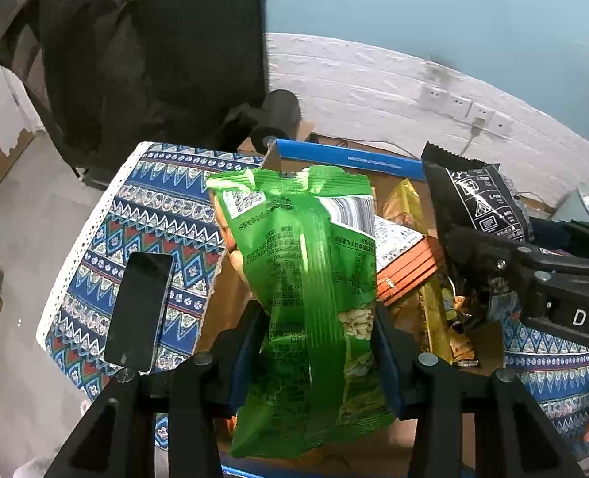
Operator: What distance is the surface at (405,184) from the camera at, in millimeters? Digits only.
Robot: 259
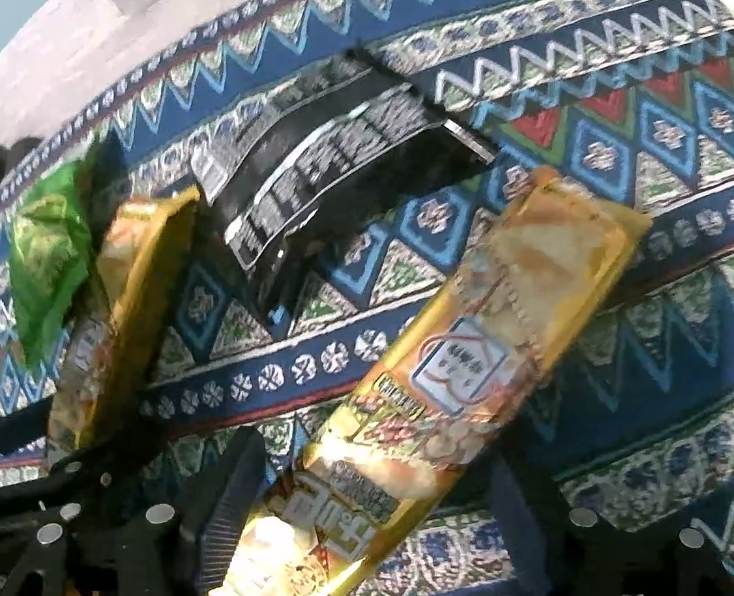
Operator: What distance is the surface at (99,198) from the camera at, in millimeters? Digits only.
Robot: 194
